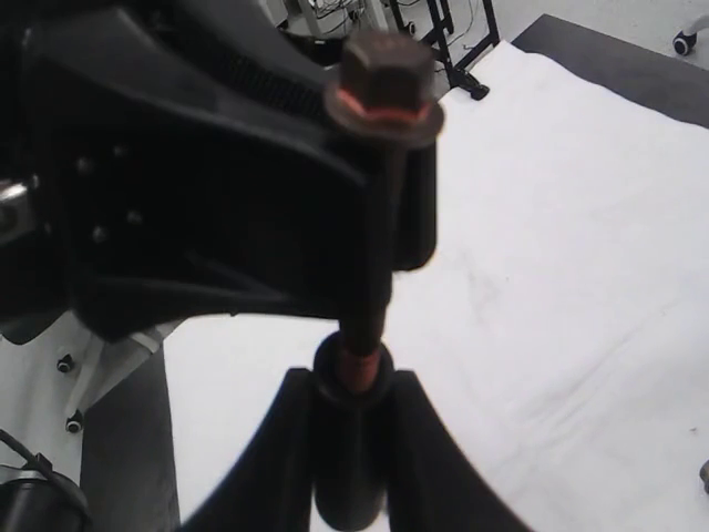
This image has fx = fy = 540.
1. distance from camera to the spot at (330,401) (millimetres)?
95 millimeters
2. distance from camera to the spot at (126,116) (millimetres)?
76 millimeters
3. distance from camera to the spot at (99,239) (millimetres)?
92 millimeters
